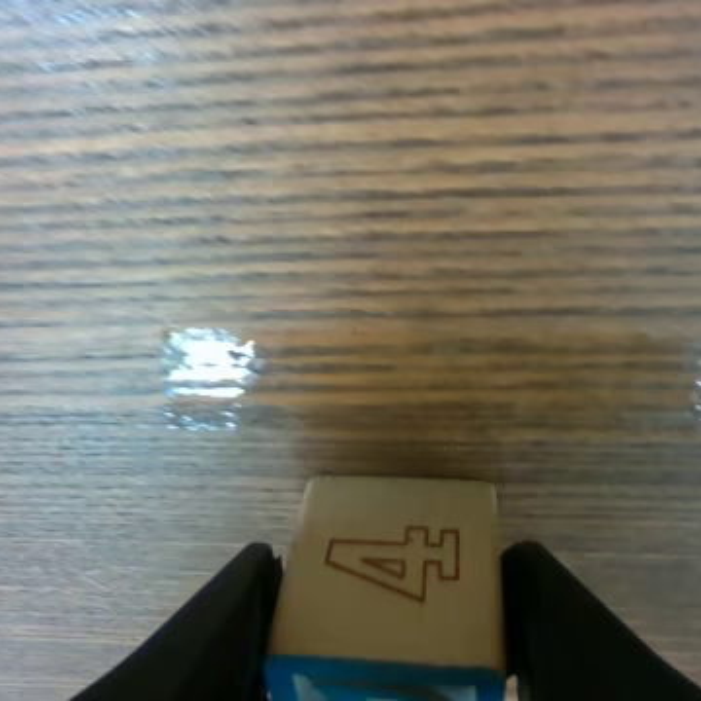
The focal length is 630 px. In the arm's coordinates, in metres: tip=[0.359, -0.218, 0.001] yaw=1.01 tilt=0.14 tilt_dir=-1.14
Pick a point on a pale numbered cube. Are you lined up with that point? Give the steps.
Pale numbered cube: pixel (394, 573)
Spot straight below the gripper: (400, 517)
Error right in the image ≈ 0.001 m
Error up in the image ≈ 0.010 m (measured parallel to the ground, though from here the point appears below the landing spot)
Image right, in the arm's axes = (cos(yaw), sin(yaw)) = (cos(1.01), sin(1.01)) = (0.532, 0.847)
Image up, in the arm's axes = (-sin(yaw), cos(yaw)) = (-0.847, 0.532)
Move = error right * image right + error up * image up = 0.001 * (0.532, 0.847) + 0.010 * (-0.847, 0.532) = (-0.008, 0.006) m
Goal = tip + move = (0.359, -0.218) + (-0.008, 0.006) = (0.351, -0.212) m
Distance to move = sqrt((-0.008)^2 + 0.006^2) = 0.010 m
Lined up (within 0.02 m)? 0.010 < 0.02, so yes
